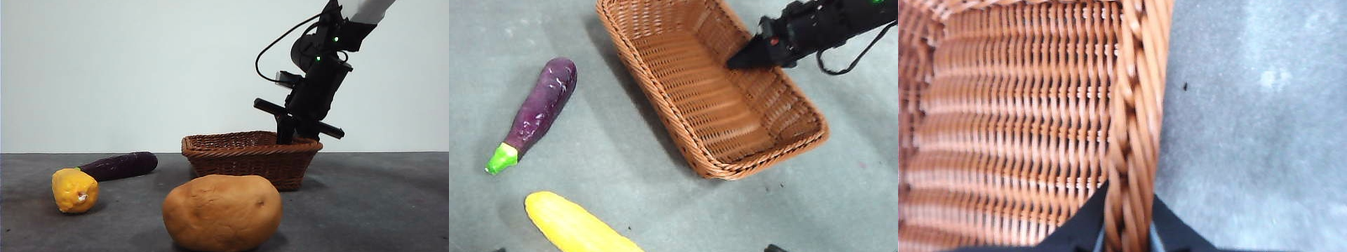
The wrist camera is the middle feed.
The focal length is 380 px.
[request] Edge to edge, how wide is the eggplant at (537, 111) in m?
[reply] 0.035
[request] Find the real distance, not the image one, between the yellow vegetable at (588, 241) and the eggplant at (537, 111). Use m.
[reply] 0.153
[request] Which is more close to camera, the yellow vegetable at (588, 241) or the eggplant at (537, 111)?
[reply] yellow vegetable
